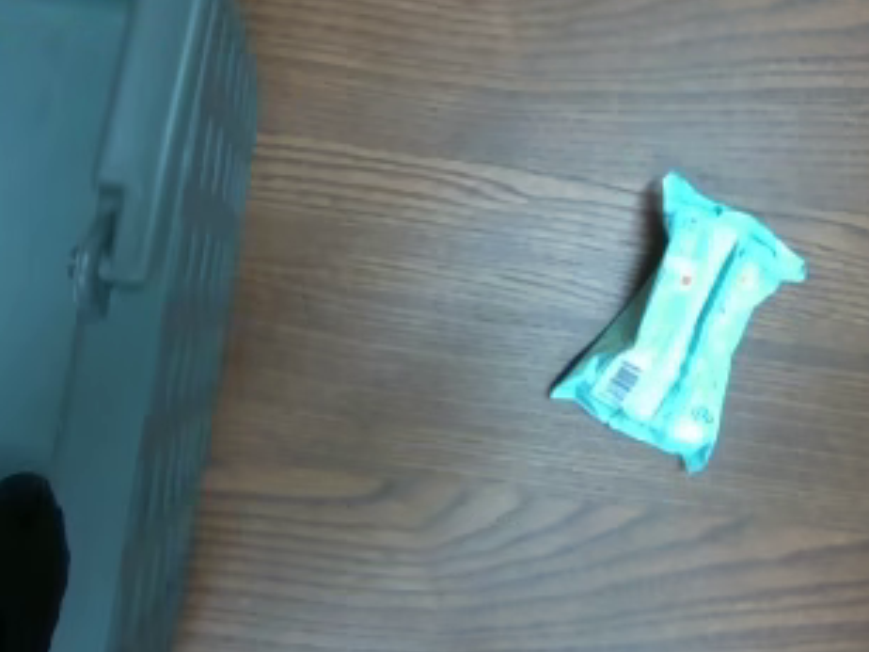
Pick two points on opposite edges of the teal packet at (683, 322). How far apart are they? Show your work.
Actual size ≈ 12.3 cm
Opposite edges: (625, 434), (742, 212)
Size in pixels = √((742 - 625)² + (434 - 212)²) = 251 px
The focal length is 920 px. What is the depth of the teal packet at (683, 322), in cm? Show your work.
Distance from the camera = focal length × actual size / size in pixels = 920 × 12.3 / 251 = 45.1 cm
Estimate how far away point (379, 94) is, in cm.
47.5
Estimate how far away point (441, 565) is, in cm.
44.8
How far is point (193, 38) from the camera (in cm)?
19.6
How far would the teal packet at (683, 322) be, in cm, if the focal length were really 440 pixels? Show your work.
Distance from the camera = focal length × actual size / size in pixels = 440 × 12.3 / 251 = 21.6 cm
